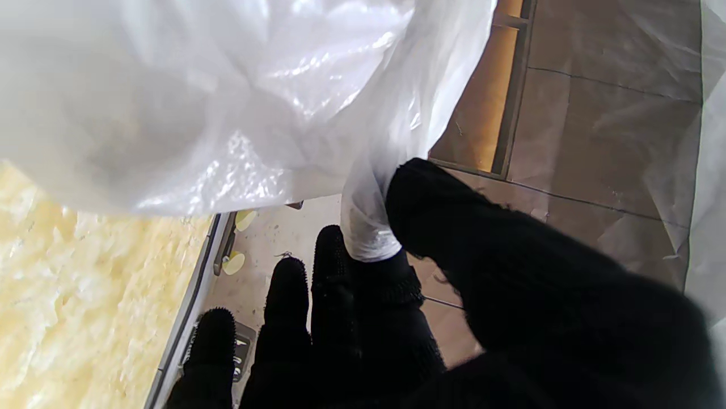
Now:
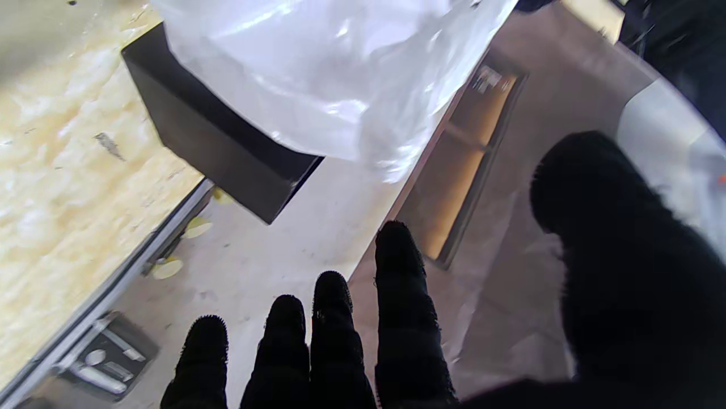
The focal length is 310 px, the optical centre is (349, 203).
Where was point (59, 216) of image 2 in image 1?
[111, 271]
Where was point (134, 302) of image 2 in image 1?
[219, 299]
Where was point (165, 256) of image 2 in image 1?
[227, 253]
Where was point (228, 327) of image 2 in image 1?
hidden
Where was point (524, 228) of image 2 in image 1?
[587, 102]
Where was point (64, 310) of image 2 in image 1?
[165, 328]
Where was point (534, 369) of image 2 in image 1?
[627, 254]
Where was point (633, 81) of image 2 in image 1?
out of view
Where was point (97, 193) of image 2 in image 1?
[133, 237]
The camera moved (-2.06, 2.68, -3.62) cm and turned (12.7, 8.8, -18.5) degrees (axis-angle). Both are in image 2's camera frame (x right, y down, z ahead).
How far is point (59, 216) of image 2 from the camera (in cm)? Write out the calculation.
Match in image 1: (111, 271)
Lens distortion: small
Without the rotation = (111, 271) rotated by (-12.7, -8.8, 18.5) degrees = (-15, 256)
Parallax in x = -15 − 59 = -74 px
Pixels from centre = -15 − 349 = -364 px
Depth = (focal length × move right − pixels from centre × move ahead) / parallax = (310 × (-2.06) − (-364) × (-3.62)) / (-74) = (-638.6 − 1317.68) / (-74) = -1956.28 / (-74) = 26.4 cm
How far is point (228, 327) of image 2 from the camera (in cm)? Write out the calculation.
Match in image 1: hidden, so can't triangulate
Depth by eye ≈ 50.7 cm
